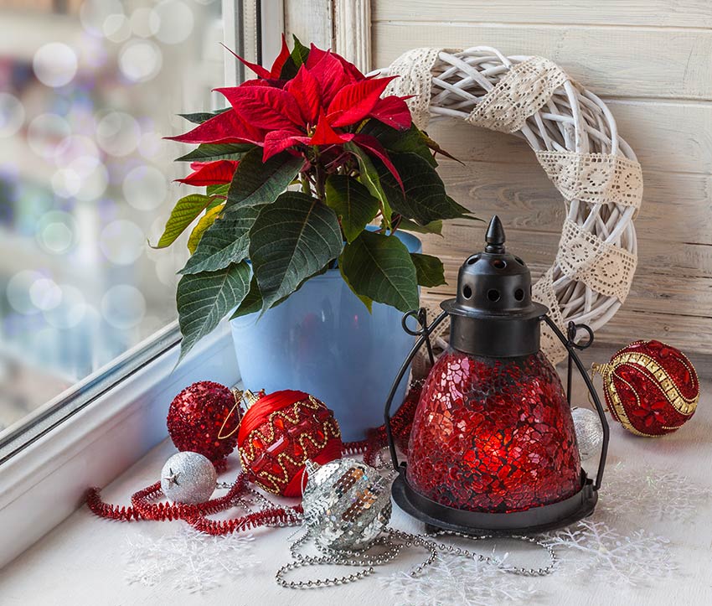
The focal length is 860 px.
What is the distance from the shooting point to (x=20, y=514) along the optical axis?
75 centimetres

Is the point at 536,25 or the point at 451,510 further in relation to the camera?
the point at 536,25

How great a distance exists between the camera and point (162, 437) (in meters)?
0.99

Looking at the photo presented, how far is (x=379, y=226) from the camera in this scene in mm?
1105

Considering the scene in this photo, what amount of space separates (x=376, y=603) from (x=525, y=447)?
0.58 feet

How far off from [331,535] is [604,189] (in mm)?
547

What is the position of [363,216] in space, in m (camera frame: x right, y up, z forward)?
(0.01, 0.08, 0.83)

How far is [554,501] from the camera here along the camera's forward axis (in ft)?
2.45

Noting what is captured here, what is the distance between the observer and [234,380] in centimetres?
116

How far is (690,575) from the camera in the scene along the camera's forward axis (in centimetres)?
70

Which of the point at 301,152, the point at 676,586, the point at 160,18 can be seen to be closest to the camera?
the point at 676,586

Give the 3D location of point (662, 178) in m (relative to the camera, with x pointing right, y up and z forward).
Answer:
(0.41, 0.17, 1.14)

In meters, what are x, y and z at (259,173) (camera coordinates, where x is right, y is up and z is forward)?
(-0.09, 0.12, 0.82)

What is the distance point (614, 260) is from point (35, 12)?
0.69 metres

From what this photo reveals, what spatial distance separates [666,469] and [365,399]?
0.33 m

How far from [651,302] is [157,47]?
0.73m

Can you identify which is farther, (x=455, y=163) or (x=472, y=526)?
(x=455, y=163)

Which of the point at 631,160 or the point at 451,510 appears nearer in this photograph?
the point at 451,510

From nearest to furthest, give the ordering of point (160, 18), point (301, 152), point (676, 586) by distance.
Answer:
point (676, 586) → point (301, 152) → point (160, 18)

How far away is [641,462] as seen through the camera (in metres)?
0.93

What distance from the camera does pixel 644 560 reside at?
2.38 feet

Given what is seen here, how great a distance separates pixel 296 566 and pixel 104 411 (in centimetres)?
29

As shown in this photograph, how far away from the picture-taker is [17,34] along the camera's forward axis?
771mm
